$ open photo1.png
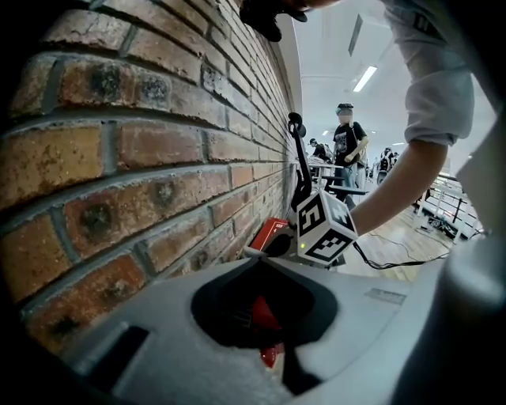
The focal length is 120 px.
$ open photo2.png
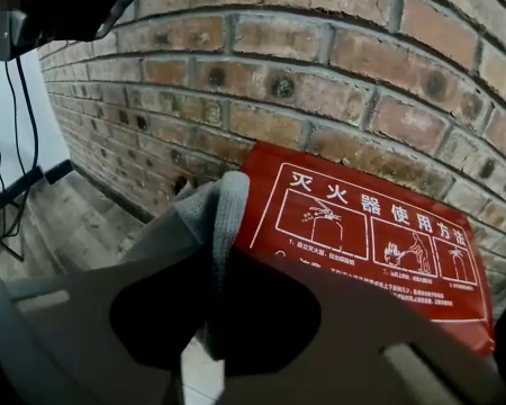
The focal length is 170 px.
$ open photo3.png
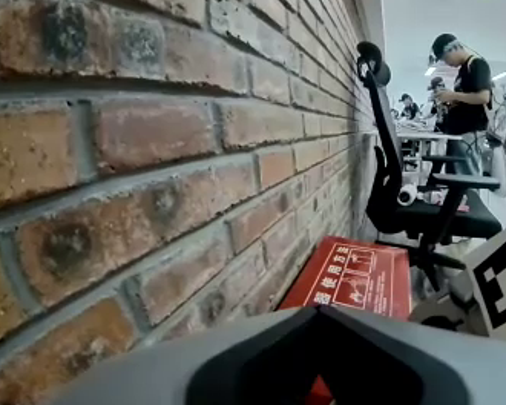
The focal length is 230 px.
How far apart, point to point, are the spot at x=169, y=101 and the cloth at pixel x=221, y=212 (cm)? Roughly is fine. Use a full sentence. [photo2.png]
Taking depth into account, the spot at x=169, y=101 and the cloth at pixel x=221, y=212 are 26 centimeters apart.
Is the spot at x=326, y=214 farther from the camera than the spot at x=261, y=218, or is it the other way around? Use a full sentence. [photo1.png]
Between the spot at x=326, y=214 and the spot at x=261, y=218, the greater distance from the camera belongs to the spot at x=261, y=218.
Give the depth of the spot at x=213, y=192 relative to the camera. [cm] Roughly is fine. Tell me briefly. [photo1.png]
The depth at the spot at x=213, y=192 is 20 centimeters.
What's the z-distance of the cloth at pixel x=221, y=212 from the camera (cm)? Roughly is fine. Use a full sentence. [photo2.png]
Along the camera's viewing axis, the cloth at pixel x=221, y=212 is 10 centimeters out.
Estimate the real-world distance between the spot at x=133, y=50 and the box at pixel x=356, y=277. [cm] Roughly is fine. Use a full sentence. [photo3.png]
Measured point to point, the spot at x=133, y=50 and the box at pixel x=356, y=277 are 42 centimeters apart.
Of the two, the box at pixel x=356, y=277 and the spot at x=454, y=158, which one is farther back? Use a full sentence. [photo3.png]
Seen from the camera, of the box at pixel x=356, y=277 and the spot at x=454, y=158 the further one is the spot at x=454, y=158.
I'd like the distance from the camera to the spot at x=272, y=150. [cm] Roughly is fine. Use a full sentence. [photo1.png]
Measured from the camera, the spot at x=272, y=150 is 56 centimeters away.
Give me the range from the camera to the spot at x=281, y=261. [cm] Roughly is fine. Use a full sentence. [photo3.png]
The camera is separated from the spot at x=281, y=261 by 38 centimeters.
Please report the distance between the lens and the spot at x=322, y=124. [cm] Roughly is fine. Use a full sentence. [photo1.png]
From the lens, the spot at x=322, y=124 is about 316 centimeters away.
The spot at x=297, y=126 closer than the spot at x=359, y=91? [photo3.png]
Yes
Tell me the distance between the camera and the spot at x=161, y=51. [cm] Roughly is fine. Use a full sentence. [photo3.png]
In camera coordinates, the spot at x=161, y=51 has a depth of 16 centimeters.
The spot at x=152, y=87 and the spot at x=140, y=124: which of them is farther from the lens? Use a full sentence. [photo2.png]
Of the spot at x=152, y=87 and the spot at x=140, y=124, the one farther from the camera is the spot at x=140, y=124.
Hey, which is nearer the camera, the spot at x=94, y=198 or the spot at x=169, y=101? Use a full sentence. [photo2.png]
Measured from the camera, the closer of the spot at x=94, y=198 and the spot at x=169, y=101 is the spot at x=169, y=101.
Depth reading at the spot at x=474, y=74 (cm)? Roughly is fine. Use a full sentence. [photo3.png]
Along the camera's viewing axis, the spot at x=474, y=74 is 88 centimeters out.
